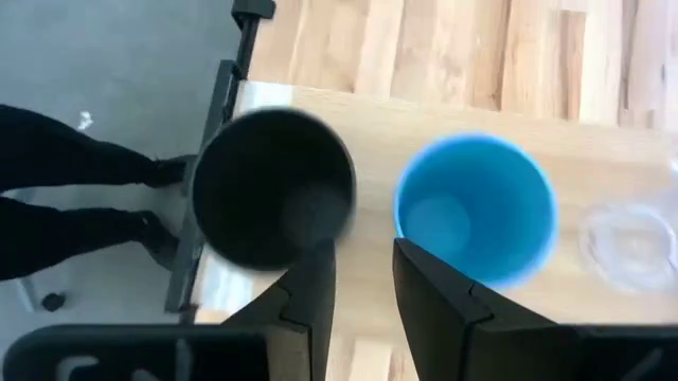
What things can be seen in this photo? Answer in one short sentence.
There is a black cup, a blue cup, a clear container, a wooden table, black gripper fingers and a person's legs.

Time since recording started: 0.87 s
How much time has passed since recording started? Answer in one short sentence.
0.87 seconds have passed since recording started.

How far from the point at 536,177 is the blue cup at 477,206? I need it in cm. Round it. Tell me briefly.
approx 8 cm

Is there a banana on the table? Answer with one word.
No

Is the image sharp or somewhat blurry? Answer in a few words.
Somewhat blurry.

